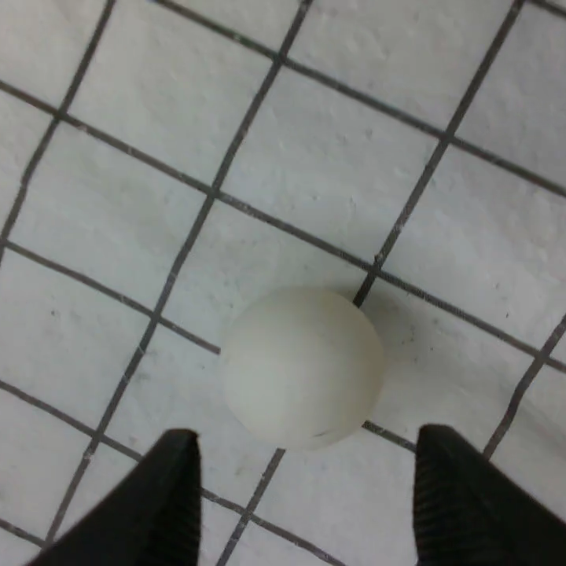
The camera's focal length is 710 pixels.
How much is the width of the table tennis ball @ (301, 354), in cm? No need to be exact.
Roughly 4 centimetres
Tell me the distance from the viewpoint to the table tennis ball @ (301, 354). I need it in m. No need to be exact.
Roughly 0.17 metres
